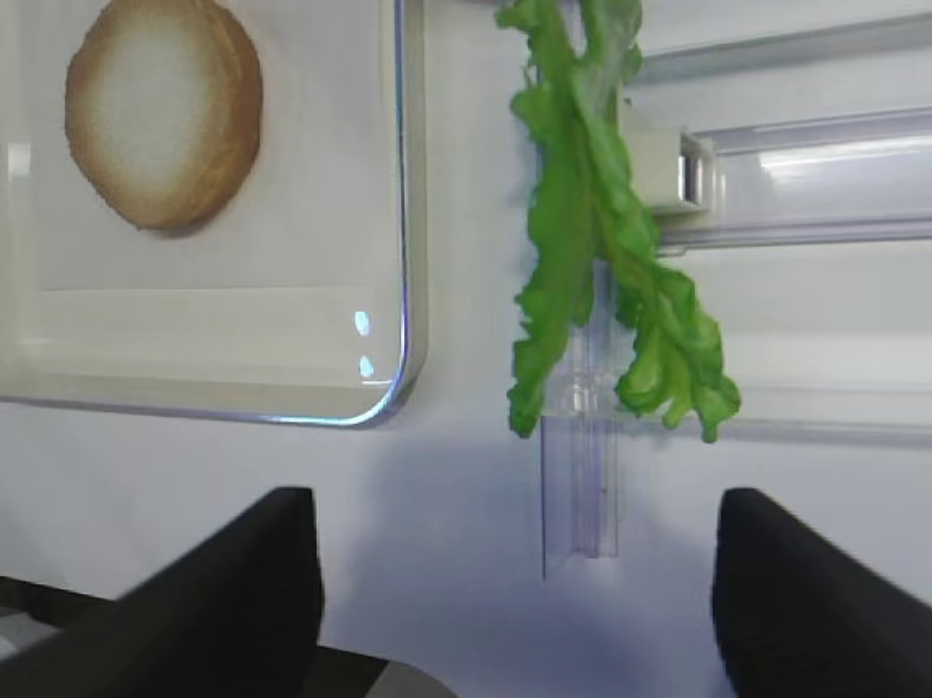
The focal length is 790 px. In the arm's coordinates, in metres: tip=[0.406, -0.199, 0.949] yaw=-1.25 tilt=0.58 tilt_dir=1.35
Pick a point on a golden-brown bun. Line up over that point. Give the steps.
Golden-brown bun: at (164, 88)
Spot straight below the gripper: (739, 412)
Gap right in the image ≈ -0.219 m
Gap up in the image ≈ 0.113 m
Image right, in the arm's axes = (cos(yaw), sin(yaw)) = (cos(-1.25), sin(-1.25)) = (0.315, -0.949)
Image up, in the arm's axes = (-sin(yaw), cos(yaw)) = (0.949, 0.315)
Move = gap right × image right + gap up × image up = -0.219 × (0.315, -0.949) + 0.113 × (0.949, 0.315) = (0.038, 0.243) m
Goal = tip + move = (0.406, -0.199) + (0.038, 0.243) = (0.444, 0.044) m
Distance to move = √(0.038² + 0.243²) = 0.246 m
Already lined up (within 0.02 m)? 0.246 ≥ 0.02, so no
